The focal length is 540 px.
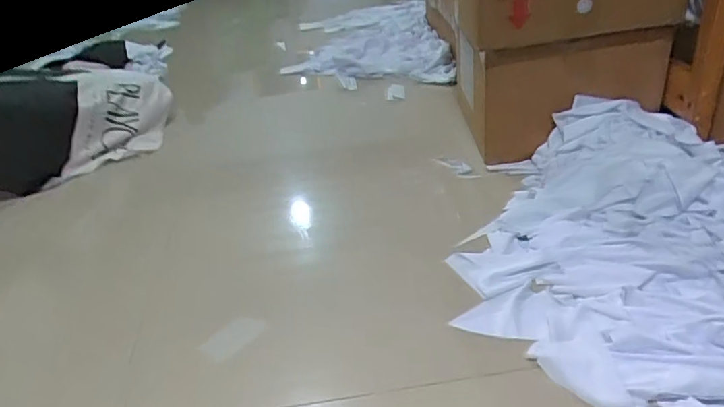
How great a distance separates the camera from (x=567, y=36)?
3.285ft

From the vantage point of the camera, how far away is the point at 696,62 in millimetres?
939

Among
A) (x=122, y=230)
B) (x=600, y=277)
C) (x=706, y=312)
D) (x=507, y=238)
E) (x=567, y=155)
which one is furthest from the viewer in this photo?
(x=122, y=230)

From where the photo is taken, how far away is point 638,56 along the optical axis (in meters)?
1.072

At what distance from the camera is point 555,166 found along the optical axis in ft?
3.415

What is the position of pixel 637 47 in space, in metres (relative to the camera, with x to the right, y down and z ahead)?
(0.536, -0.304, 1.046)

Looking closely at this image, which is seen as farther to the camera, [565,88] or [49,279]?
[49,279]

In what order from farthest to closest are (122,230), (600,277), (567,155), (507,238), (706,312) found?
(122,230), (567,155), (507,238), (600,277), (706,312)

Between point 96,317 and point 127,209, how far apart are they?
13.10 inches

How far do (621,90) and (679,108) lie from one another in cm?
13.2

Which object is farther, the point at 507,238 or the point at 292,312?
the point at 292,312

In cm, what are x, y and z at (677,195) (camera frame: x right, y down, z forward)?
(51.5, -1.4, 87.7)

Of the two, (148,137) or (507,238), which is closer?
(507,238)

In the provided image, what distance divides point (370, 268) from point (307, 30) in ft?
3.686

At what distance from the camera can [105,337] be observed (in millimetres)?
1382

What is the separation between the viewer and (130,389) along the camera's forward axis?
1.414 m

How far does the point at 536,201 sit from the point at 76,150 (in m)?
1.009

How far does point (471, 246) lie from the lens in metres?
0.894

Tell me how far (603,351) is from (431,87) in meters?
0.981

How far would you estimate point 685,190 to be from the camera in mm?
874

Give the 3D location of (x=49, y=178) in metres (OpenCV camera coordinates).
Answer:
(-0.691, -0.056, 1.190)

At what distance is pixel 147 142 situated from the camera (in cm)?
130.7

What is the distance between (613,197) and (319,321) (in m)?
0.766
